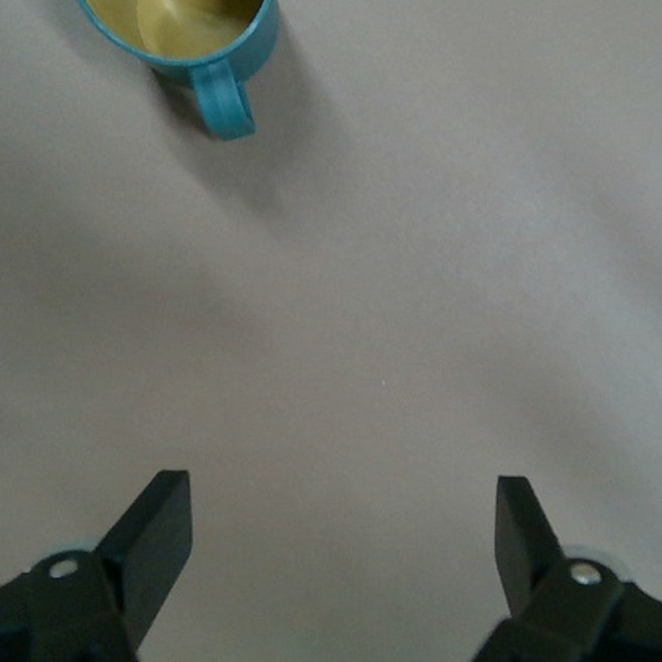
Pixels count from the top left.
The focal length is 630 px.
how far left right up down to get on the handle left: 5.9 centimeters; up: 13.4 centimeters
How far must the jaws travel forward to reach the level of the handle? 11.2 centimeters
